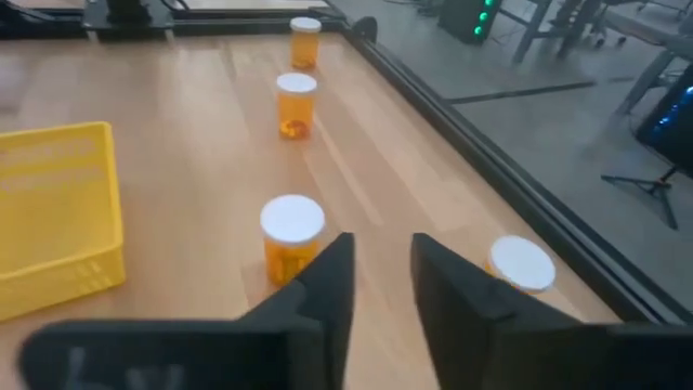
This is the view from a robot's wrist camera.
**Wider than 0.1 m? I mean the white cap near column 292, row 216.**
nope

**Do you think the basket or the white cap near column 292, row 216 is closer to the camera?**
the white cap

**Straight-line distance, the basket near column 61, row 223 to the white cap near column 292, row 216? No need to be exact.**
0.20 m

